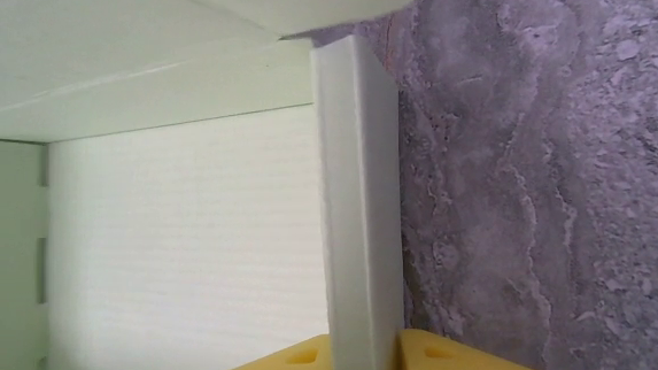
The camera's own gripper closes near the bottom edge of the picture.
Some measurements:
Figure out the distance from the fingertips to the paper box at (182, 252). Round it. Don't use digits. Seven centimetres
